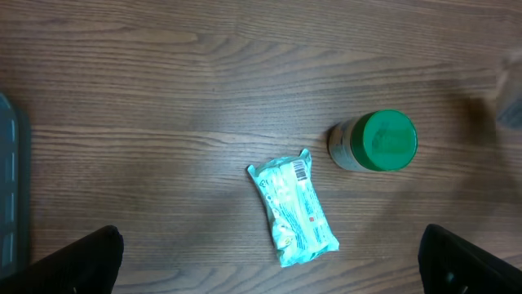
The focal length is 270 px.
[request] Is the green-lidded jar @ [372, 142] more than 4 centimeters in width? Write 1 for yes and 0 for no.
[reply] 1
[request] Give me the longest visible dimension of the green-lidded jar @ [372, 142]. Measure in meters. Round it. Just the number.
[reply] 0.10
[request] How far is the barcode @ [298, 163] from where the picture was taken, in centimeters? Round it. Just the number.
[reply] 32
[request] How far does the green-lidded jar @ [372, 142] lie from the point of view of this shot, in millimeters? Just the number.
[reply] 268
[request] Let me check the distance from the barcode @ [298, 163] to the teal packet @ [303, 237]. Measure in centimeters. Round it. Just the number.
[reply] 9
